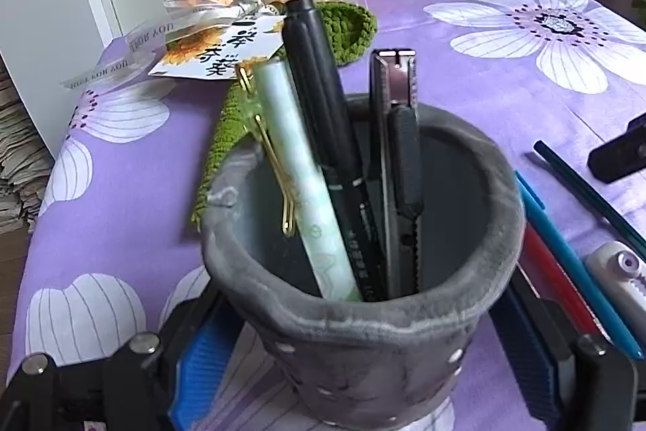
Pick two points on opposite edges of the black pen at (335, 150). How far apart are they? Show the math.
Actual span ≈ 1.0 cm
Endpoints: (315, 156), (357, 144)
Apparent span = √((357 − 315)² + (156 − 144)²) = 44 px
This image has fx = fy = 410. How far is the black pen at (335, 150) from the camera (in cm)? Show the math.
Depth = focal length × actual span ÷ apparent span = 410 × 1.0 ÷ 44 = 9.3 cm
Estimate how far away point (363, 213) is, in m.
0.102
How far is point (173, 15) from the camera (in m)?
0.295
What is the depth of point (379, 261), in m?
0.108
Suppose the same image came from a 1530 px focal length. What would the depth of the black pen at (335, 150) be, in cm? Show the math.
Depth = focal length × actual span ÷ apparent span = 1530 × 1.0 ÷ 44 = 34.8 cm
